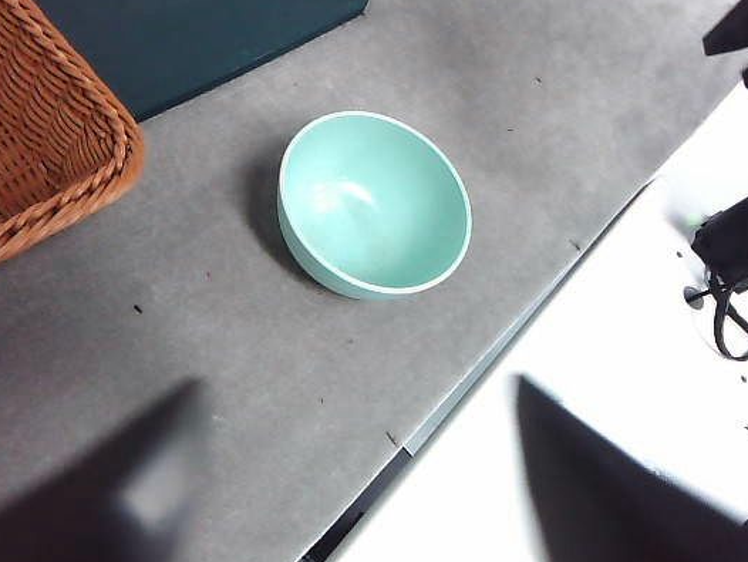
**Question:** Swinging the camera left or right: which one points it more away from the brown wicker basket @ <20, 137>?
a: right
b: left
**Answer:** a

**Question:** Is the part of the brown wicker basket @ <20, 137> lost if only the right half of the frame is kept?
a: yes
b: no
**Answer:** a

